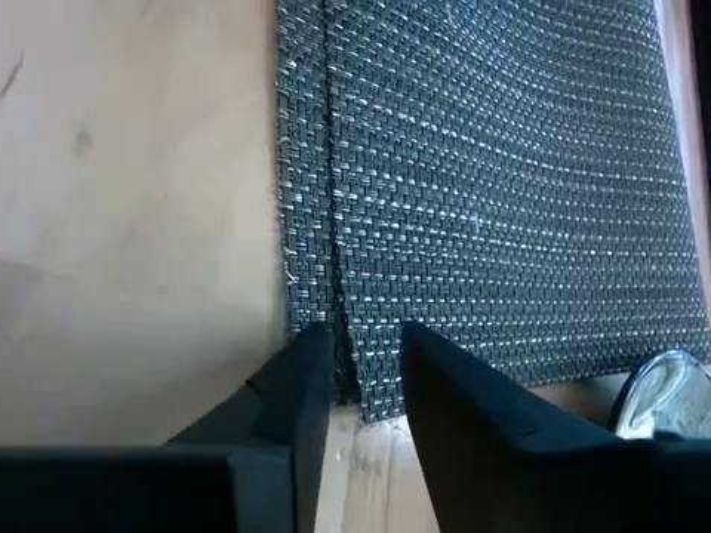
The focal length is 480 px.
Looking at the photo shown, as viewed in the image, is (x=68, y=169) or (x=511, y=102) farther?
(x=511, y=102)

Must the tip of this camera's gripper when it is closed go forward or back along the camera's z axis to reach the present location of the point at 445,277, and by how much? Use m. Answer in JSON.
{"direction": "forward", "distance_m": 0.047}

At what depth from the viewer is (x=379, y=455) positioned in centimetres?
12.7

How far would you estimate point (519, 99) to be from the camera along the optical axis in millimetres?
200

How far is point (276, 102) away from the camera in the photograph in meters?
0.13

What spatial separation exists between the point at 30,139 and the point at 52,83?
12 mm

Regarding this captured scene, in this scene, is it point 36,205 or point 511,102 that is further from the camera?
point 511,102

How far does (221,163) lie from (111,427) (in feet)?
0.20

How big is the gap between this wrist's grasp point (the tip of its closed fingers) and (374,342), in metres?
0.02

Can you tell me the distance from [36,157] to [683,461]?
0.10 m

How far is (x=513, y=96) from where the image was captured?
0.648 feet

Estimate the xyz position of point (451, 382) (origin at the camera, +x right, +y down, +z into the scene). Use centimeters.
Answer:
(1.5, 1.8, 7.5)

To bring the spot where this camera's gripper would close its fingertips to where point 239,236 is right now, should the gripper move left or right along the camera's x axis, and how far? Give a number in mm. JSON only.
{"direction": "left", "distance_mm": 32}

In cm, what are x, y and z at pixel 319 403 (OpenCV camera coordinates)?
(-0.6, 2.3, 8.2)

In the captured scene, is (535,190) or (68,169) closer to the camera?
(68,169)

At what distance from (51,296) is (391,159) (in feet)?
0.33

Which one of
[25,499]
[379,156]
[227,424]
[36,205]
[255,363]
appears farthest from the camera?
[379,156]

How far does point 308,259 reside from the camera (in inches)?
4.85

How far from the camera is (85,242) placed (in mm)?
87

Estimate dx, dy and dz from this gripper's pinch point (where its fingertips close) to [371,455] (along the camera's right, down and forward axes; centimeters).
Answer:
(-0.1, 3.0, 1.5)

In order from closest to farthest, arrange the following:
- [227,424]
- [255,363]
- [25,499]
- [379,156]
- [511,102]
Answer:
[25,499], [227,424], [255,363], [379,156], [511,102]

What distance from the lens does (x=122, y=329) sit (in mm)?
89

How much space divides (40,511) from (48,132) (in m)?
0.08

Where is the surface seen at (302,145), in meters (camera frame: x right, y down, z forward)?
(-0.014, -0.032, 0.128)

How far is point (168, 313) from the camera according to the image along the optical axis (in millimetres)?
96

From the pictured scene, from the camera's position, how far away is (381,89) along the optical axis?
0.499 feet

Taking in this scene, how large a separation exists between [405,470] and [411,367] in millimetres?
53
